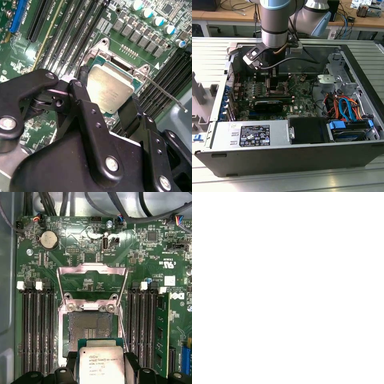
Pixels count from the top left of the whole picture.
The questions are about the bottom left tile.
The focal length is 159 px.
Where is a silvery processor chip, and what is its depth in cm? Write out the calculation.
Position in the image: (101, 368)
Edge pixels: (79, 364), (124, 364)
Apparent size = 124 - 79 = 45 px
Real size ≈ 3.9 cm
Depth = focal length · real size / apparent size = 159 · 3.9 / 45 = 13.8 cm
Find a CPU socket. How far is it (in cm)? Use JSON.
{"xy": [91, 326], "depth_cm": 18.6}
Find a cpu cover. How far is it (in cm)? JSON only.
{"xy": [92, 267], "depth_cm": 13.1}
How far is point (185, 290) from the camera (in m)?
0.189
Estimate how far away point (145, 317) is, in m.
0.185
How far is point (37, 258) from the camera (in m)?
0.189
